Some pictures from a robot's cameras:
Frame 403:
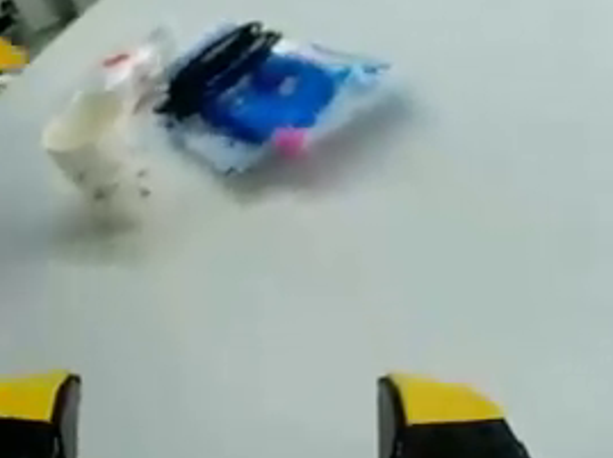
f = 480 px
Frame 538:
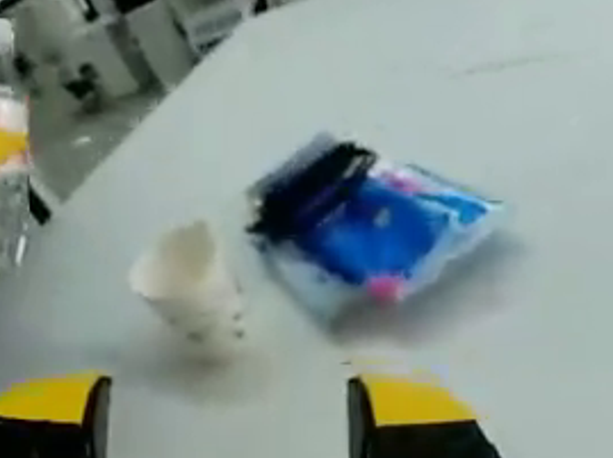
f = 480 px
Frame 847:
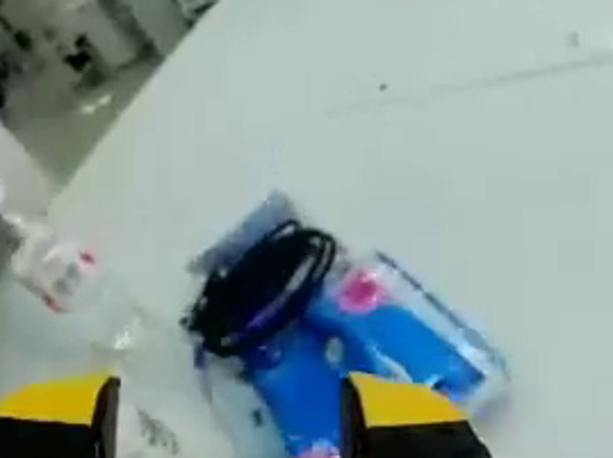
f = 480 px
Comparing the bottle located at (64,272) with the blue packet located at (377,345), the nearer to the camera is the blue packet.
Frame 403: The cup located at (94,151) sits twenty-seven centimetres from the camera.
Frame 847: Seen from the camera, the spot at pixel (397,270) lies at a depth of twenty-nine centimetres.
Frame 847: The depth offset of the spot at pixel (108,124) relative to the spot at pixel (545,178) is two hundred eighty-seven centimetres.
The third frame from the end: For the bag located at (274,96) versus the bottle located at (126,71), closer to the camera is the bag.
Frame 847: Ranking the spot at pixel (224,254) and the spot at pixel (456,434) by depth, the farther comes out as the spot at pixel (224,254).
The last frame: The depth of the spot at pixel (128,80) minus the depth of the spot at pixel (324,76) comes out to three hundred nine centimetres.
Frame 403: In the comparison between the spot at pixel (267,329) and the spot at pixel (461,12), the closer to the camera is the spot at pixel (267,329).
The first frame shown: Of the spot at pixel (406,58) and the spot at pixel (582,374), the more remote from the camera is the spot at pixel (406,58).
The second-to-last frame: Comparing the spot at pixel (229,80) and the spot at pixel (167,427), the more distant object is the spot at pixel (229,80).
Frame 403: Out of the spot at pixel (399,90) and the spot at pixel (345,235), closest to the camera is the spot at pixel (345,235).
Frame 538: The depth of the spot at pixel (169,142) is seventy-one centimetres.
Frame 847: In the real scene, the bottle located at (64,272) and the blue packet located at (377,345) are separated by twenty-three centimetres, point to point.
